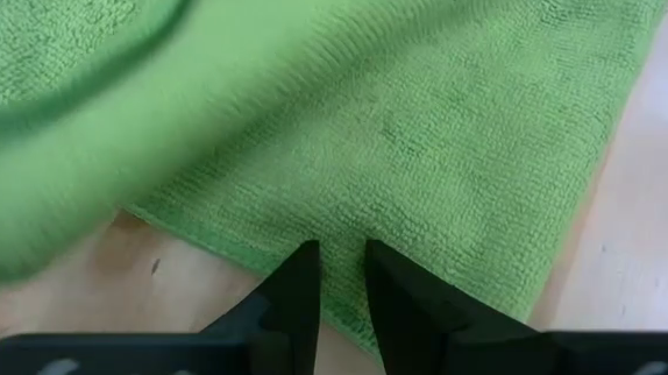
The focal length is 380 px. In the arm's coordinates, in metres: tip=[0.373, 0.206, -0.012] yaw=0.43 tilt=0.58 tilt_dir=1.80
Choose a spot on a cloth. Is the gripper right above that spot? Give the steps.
Cloth: pixel (341, 264)
Spot straight below the gripper: (338, 258)
Offset right in the image: about -0.002 m
Offset up in the image: about -0.001 m
Image right, in the arm's axes = (cos(yaw), sin(yaw)) = (cos(0.43), sin(0.43)) = (0.909, 0.417)
Image up, in the arm's axes = (-sin(yaw), cos(yaw)) = (-0.417, 0.909)
Move = offset right * image right + offset up * image up = -0.002 * (0.909, 0.417) + (-0.001) * (-0.417, 0.909) = (-0.001, -0.002) m
New position = tip + move = (0.373, 0.206) + (-0.001, -0.002) = (0.372, 0.204) m
Distance to move = sqrt((-0.001)^2 + (-0.002)^2) = 0.002 m
Lined up (within 0.02 m)? 0.002 < 0.02, so yes
